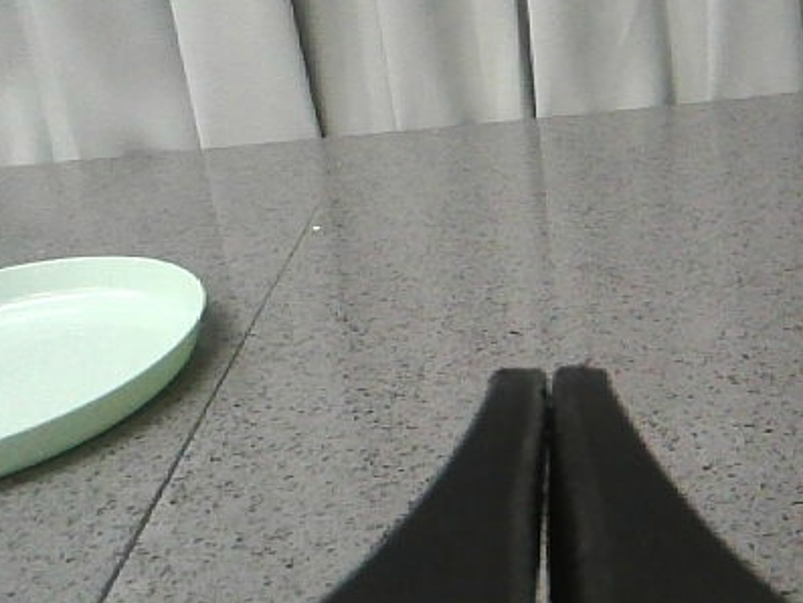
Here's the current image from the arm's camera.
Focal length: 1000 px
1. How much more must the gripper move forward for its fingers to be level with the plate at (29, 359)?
around 304 millimeters
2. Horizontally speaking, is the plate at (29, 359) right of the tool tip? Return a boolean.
false
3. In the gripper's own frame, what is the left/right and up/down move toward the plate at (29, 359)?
left 234 millimeters / down 167 millimeters
